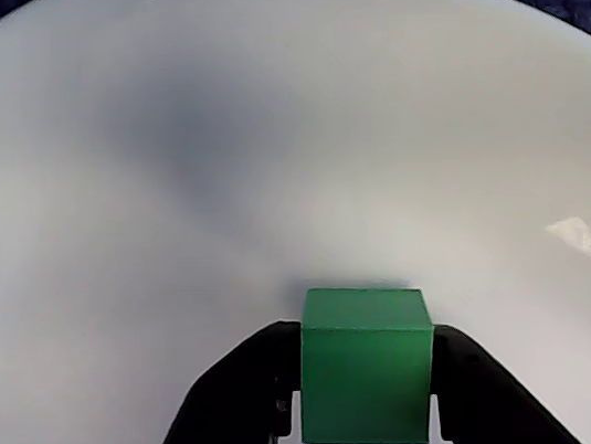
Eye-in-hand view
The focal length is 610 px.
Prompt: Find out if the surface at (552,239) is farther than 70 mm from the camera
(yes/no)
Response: yes

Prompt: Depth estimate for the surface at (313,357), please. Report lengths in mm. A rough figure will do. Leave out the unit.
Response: 105

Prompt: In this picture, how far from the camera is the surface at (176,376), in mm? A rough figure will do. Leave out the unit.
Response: 141

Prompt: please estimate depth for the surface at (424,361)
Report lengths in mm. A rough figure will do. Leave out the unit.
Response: 103

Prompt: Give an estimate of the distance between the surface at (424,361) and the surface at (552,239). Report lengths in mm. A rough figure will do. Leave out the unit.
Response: 37

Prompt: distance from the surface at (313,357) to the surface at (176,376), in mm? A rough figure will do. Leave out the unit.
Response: 50

